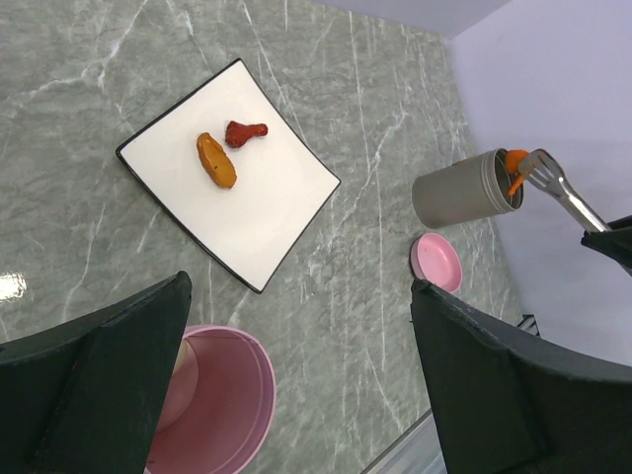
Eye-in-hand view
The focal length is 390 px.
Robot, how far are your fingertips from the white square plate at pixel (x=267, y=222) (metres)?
0.343 m
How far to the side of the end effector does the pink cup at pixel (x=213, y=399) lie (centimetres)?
Left by 8.9 cm
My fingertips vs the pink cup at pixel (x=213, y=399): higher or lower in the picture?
Higher
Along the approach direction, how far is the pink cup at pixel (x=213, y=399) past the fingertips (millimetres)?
31 mm
